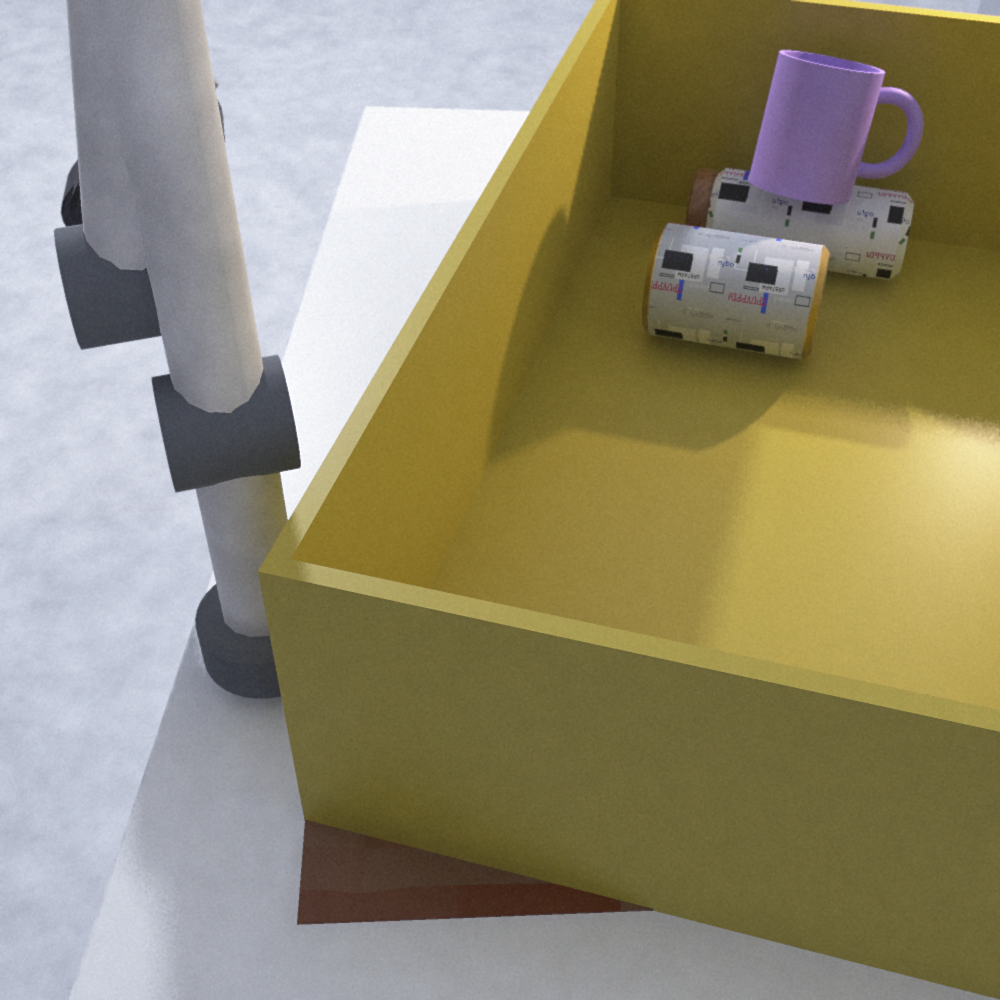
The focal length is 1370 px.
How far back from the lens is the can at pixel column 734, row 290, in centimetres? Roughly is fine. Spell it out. Eighty-six centimetres.
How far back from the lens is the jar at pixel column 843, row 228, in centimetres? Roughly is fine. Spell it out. Ninety-four centimetres.
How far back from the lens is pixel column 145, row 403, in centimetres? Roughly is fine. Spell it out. One hundred eighty-seven centimetres.
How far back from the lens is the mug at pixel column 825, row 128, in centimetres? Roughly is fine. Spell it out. Eighty-seven centimetres.
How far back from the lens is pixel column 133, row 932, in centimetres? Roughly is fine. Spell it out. Sixty-one centimetres.
